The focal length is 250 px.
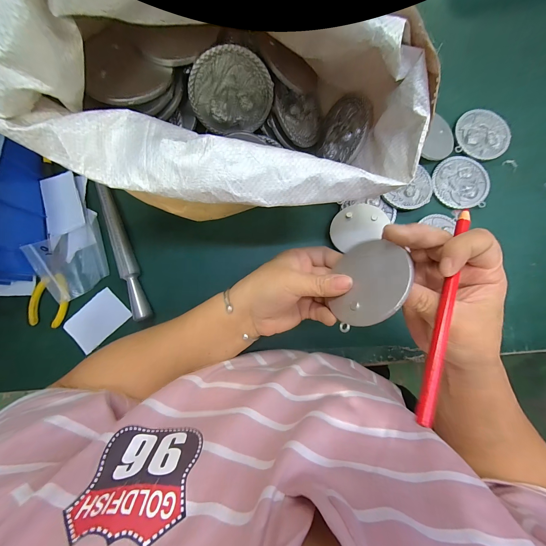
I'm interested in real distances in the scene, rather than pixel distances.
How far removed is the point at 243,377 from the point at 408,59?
0.279m

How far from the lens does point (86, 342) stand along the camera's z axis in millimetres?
328

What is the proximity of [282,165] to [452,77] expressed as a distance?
39.2 centimetres

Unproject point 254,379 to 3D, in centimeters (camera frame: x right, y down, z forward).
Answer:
(-1.7, 9.8, 22.7)

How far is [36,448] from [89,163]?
17.8 cm

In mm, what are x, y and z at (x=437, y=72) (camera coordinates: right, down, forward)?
(110, -134, 165)

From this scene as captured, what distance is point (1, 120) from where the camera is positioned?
0.133 meters

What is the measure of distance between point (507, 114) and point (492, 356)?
381mm

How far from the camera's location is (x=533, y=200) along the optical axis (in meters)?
0.339

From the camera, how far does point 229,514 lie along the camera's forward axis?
0.130m

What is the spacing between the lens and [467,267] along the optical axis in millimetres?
184

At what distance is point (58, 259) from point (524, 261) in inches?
24.80

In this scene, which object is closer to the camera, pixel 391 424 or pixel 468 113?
pixel 391 424

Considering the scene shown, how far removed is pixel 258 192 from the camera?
7.09 inches

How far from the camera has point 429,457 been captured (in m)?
0.174

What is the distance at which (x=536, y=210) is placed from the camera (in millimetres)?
335

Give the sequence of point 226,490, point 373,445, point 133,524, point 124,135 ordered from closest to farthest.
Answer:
point 133,524 < point 226,490 < point 124,135 < point 373,445

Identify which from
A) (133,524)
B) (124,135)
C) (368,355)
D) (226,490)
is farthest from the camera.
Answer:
(368,355)

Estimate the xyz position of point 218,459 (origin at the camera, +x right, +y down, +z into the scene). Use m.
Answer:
(-0.034, 0.116, 0.153)

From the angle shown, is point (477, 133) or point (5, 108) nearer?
point (5, 108)

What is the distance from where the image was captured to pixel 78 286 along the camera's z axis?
330 mm

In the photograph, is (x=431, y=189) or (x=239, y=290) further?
(x=431, y=189)

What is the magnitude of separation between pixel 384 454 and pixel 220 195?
0.224 meters
